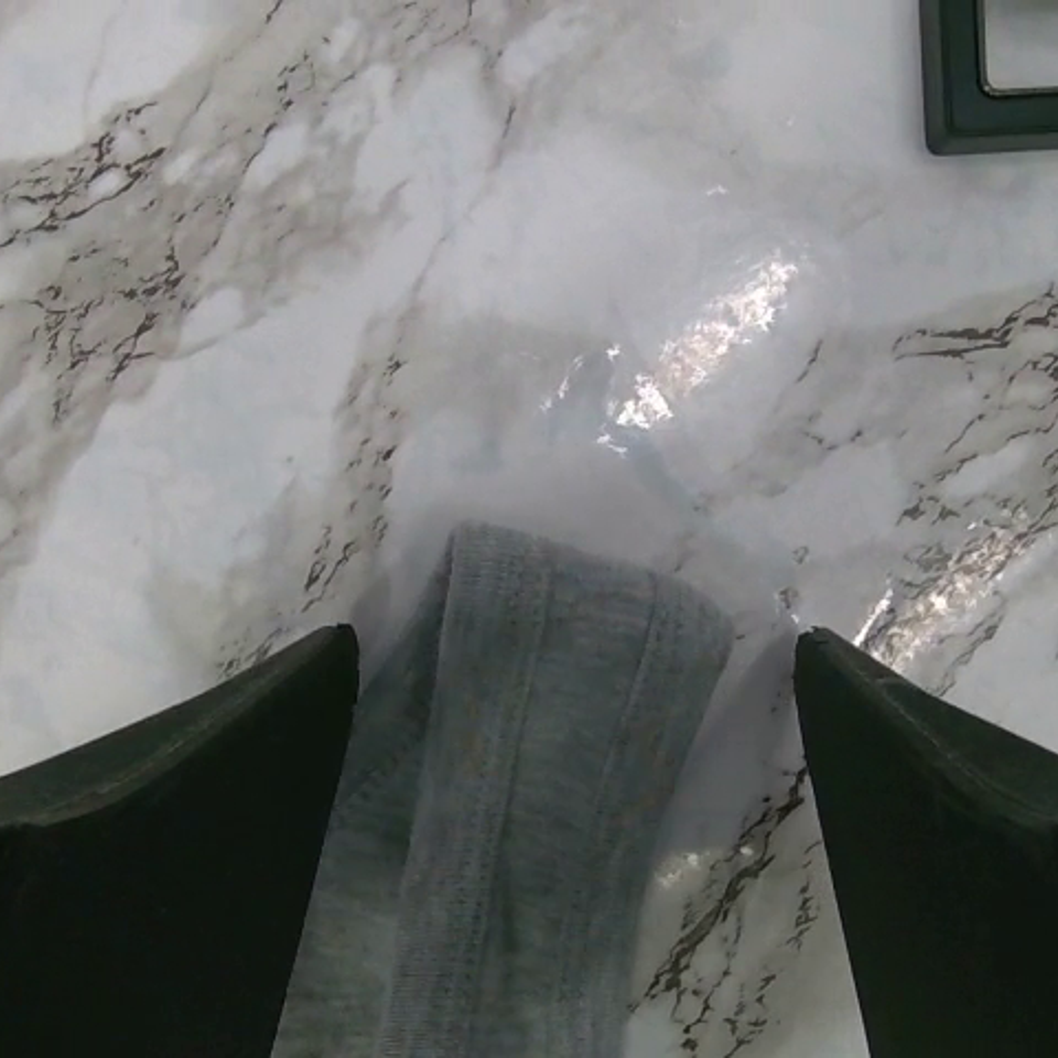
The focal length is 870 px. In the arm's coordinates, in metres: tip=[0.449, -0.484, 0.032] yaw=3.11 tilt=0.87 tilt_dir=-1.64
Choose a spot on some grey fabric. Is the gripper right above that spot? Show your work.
Grey fabric: at (527, 721)
Where the gripper would land: (572, 648)
Offset right in the image ≈ -0.008 m
Offset up in the image ≈ -0.013 m
Image right, in the arm's axes = (cos(yaw), sin(yaw)) = (cos(3.11), sin(3.11)) = (-1.000, 0.032)
Image up, in the arm's axes = (-sin(yaw), cos(yaw)) = (-0.032, -1.000)
Move = offset right × image right + offset up × image up = -0.008 × (-1.000, 0.032) + (-0.013) × (-0.032, -1.000) = (0.008, 0.013) m
Goal = tip + move = (0.449, -0.484) + (0.008, 0.013) = (0.457, -0.471) m
Distance to move = √(0.008² + 0.013²) = 0.015 m
Lined up (within 0.02 m)? 0.015 < 0.02, so yes
